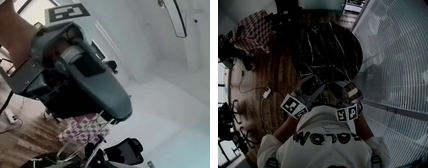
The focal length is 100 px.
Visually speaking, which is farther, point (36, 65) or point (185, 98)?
point (185, 98)

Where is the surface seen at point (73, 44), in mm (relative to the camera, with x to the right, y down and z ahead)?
(-35, -48, 115)

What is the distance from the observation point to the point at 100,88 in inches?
4.38

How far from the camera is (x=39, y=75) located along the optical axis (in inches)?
4.09

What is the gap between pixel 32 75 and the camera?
10.2 cm

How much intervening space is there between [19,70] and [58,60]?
56 millimetres

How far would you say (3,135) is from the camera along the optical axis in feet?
2.077

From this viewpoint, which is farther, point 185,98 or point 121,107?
point 185,98

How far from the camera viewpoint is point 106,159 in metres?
1.133

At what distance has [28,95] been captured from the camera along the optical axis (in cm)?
10.3

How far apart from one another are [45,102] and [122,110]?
0.101 m

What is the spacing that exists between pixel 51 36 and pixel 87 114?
11.0 centimetres

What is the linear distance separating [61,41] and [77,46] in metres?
0.022

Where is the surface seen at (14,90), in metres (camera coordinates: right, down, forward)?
(-0.106, 0.001, 0.094)

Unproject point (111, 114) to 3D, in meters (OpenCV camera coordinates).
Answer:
(0.008, 0.035, 0.115)

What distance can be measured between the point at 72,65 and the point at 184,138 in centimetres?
217.3

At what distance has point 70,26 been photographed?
107 mm

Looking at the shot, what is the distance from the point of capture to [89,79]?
109 millimetres

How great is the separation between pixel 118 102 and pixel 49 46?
0.327ft

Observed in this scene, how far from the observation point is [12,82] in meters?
0.096
